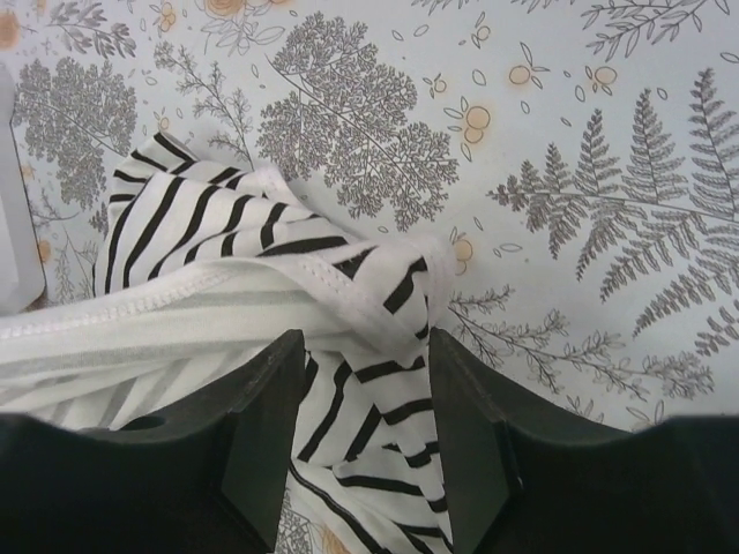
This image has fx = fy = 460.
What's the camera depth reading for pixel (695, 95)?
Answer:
Somewhere near 16.8 cm.
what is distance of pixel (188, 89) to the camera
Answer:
It's roughly 28.1 cm from the lens.
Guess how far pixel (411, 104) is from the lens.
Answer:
Approximately 21.8 cm.
